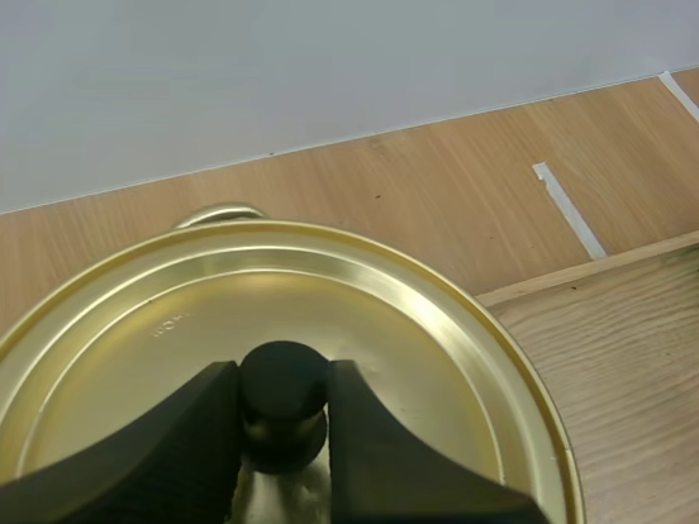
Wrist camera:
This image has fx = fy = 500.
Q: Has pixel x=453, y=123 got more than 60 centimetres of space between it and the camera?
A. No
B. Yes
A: A
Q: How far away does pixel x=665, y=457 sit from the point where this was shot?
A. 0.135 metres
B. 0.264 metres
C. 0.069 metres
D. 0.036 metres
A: B
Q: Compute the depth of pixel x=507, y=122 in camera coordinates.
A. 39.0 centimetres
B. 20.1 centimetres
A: A
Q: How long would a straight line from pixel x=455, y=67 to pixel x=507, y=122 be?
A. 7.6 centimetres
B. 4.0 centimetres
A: A
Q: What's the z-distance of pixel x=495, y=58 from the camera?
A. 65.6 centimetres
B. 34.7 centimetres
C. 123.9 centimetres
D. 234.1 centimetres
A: B
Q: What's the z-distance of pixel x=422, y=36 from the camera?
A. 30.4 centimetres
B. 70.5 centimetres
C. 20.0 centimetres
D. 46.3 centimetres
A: A
